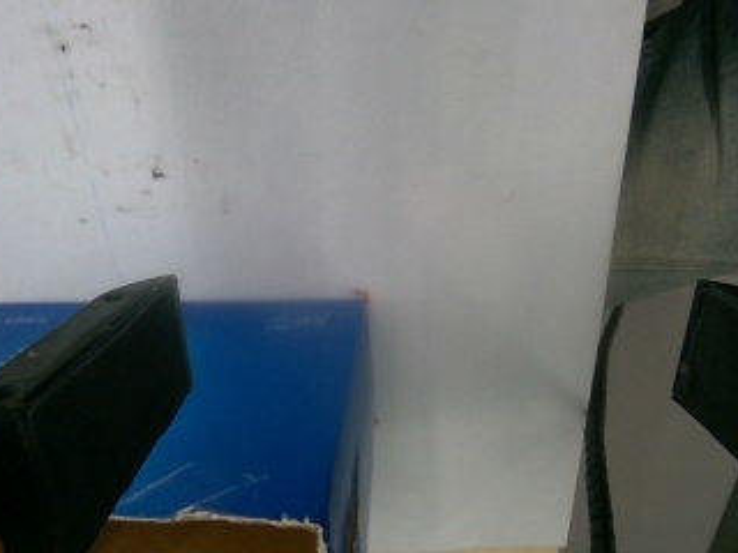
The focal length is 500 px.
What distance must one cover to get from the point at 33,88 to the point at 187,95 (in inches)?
3.32

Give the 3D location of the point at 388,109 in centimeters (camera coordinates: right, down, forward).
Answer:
(1.0, -8.8, 26.2)

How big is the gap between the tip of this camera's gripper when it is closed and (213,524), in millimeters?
110

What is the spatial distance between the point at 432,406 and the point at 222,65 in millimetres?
241

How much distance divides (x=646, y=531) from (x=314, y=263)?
1.414 metres

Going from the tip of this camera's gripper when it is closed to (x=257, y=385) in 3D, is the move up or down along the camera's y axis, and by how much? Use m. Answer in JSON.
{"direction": "down", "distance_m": 0.042}

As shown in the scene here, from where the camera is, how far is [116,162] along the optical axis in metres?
0.284

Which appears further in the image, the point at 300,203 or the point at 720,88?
the point at 720,88

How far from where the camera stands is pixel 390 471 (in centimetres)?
35.9

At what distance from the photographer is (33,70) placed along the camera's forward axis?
0.268 meters

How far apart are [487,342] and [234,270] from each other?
0.163m

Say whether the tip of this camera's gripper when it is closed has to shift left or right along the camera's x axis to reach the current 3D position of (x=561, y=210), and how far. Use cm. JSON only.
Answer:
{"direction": "right", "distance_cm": 9.5}

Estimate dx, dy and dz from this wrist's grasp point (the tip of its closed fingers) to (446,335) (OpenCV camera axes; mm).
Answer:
(36, 29, 200)

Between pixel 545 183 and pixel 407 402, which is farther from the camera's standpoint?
pixel 407 402

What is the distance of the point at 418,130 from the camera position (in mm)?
266

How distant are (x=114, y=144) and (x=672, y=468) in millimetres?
1390

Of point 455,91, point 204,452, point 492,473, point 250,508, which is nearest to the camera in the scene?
point 250,508

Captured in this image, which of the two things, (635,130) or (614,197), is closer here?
(614,197)

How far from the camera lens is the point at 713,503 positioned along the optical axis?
123.4cm

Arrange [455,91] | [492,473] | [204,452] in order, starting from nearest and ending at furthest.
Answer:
1. [204,452]
2. [455,91]
3. [492,473]

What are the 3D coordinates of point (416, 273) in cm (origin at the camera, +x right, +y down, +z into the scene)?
(2.8, -0.2, 29.7)

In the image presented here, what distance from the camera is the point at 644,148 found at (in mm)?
387

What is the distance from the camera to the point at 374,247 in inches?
11.54

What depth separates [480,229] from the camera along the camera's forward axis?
11.19 inches

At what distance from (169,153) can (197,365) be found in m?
0.120

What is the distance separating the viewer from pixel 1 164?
0.289m

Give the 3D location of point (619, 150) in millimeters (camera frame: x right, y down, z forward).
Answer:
(133, -67, 262)
